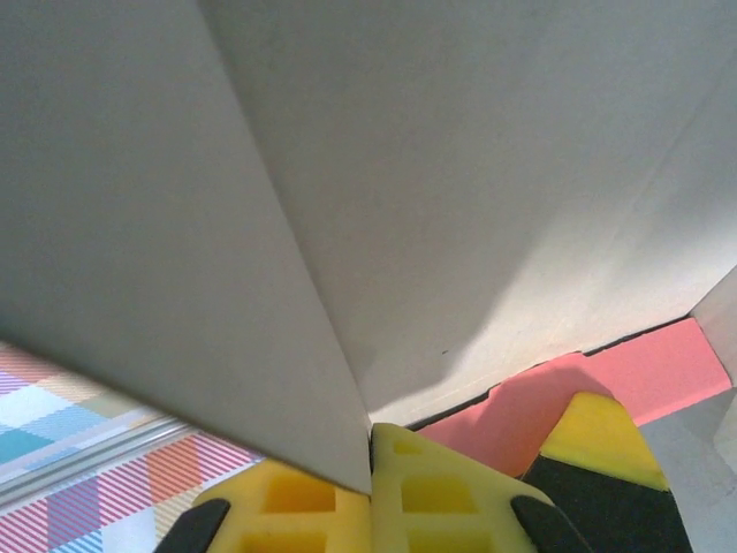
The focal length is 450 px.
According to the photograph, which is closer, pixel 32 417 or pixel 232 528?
pixel 232 528

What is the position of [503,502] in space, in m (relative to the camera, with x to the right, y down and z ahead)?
(0.019, 0.031, 0.061)

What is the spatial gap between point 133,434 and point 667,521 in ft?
2.800

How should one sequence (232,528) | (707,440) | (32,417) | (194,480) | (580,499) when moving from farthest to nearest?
(194,480) > (32,417) > (707,440) > (580,499) > (232,528)

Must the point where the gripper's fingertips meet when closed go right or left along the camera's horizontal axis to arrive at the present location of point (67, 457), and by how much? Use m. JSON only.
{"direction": "left", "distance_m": 0.514}

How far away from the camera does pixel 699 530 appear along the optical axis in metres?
0.213

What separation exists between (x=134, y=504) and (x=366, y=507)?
86.6cm

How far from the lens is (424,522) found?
5.8 cm

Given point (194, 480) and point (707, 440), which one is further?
point (194, 480)

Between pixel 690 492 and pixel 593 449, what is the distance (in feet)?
0.377

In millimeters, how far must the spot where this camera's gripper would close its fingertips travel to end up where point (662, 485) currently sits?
95

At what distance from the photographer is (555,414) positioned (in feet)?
0.515

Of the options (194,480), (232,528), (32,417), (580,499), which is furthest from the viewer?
(194,480)

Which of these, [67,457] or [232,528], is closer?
[232,528]

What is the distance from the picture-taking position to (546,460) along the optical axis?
139mm

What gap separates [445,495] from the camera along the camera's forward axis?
0.234 feet

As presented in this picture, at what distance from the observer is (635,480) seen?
130mm

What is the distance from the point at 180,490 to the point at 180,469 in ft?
0.110

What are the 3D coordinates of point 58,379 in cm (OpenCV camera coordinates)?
(-41.1, 13.7, 60.4)

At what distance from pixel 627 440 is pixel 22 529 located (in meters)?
0.968

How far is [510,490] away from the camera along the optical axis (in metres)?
0.065

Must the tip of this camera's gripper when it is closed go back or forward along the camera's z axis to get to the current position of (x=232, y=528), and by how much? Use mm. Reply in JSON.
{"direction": "back", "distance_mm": 36}

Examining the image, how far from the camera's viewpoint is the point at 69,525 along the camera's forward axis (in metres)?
0.747

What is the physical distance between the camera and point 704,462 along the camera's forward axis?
0.192 m

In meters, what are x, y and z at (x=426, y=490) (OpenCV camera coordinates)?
(0.010, 0.033, 0.071)

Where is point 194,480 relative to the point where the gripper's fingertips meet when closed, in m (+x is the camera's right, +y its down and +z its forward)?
(-0.289, 0.310, 0.671)
